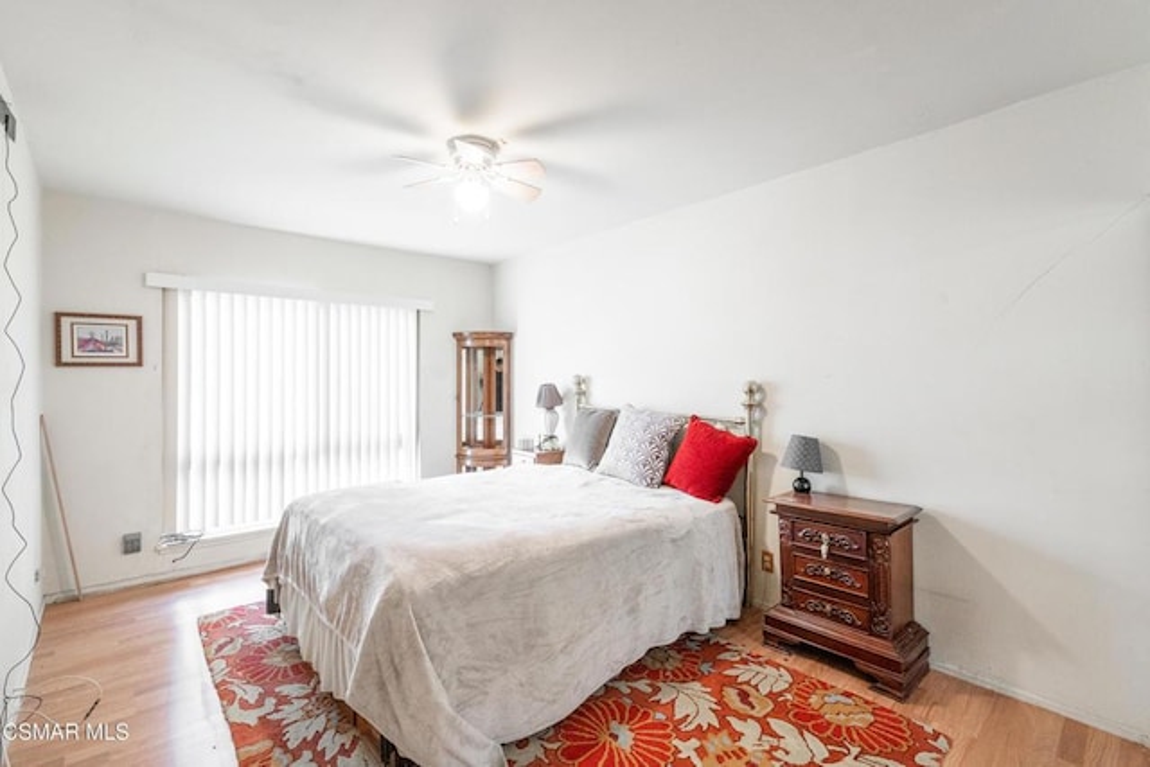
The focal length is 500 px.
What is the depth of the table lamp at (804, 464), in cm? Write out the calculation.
Endpoints: (802, 435), (802, 493)
Actual span ≈ 31.0 cm
Span in the image = 493 - 435 = 58 px
Depth = focal length × actual span / span in the image = 500 × 31.0 / 58 = 267.2 cm
